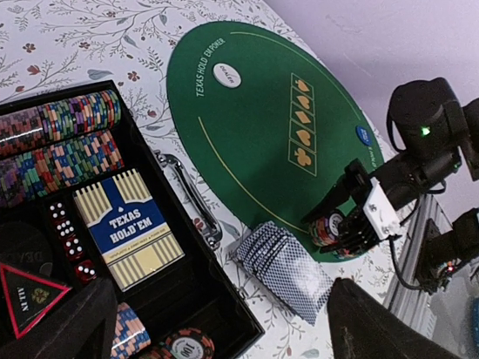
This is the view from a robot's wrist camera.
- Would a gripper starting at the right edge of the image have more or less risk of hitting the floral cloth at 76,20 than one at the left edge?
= less
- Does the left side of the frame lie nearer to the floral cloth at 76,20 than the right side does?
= yes
